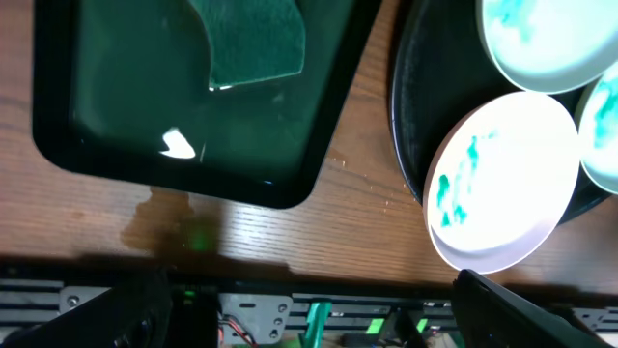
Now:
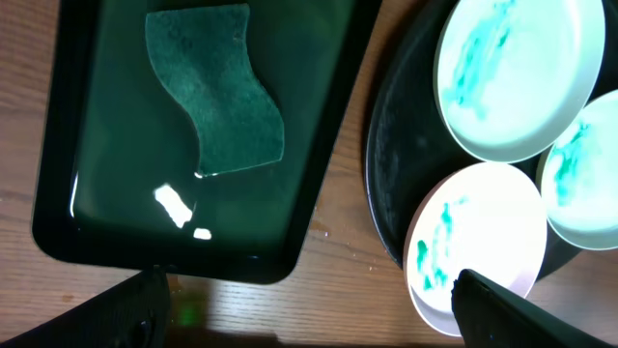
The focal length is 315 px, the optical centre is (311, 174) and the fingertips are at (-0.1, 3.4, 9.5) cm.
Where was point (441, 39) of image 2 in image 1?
out of view
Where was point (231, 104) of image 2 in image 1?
[247, 1]
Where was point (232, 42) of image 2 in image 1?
out of view
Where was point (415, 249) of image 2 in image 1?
[437, 185]
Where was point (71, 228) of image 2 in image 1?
[74, 139]
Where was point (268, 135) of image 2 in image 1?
[288, 42]
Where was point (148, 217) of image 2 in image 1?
[155, 133]
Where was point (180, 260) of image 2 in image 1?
[189, 179]
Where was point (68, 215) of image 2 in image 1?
[69, 123]
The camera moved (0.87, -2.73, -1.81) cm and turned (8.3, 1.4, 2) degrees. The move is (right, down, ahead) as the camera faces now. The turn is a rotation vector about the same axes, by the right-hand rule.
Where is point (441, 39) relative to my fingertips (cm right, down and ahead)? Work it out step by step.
In image 1: out of view, so can't triangulate
Depth by eye ≈ 26.4 cm
Right of the camera ≈ 11.0 cm
Down from the camera ≈ -11.5 cm
Offset = (right, down, depth) - fingertips = (11.0, -11.5, 26.4) - (-0.1, 3.4, 9.5) = (11.1, -14.9, 16.9) cm
Between the fingers? no
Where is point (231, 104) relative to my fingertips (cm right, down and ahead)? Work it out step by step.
In image 1: (247, 1)
Lens distortion: small
Corrected for the turn = (247, 1) rotated by (-8.3, -1.4, -2) degrees = (238, 58)
Parallax in y = 58 - 104 = -46 px
Pixels from centre = 58 - 174 = -116 px
Depth = (focal length * move down - pixels from centre * move ahead) / parallax = (315 * (-2.73) - (-116) * (-1.81)) / (-46) = (-859.95 - 209.96) / (-46) = -1069.91 / (-46) = 23.3 cm
Right of the camera = (x - centre x) * depth / focal length = (231 - 311) * 23.3 / 315 = -5.9 cm
Down from the camera = (y - centre y) * depth / focal length = (104 - 174) * 23.3 / 315 = -5.2 cm
Offset = (right, down, depth) - fingertips = (-5.9, -5.2, 23.3) - (-0.1, 3.4, 9.5) = (-5.8, -8.6, 13.8) cm
Between the fingers? no
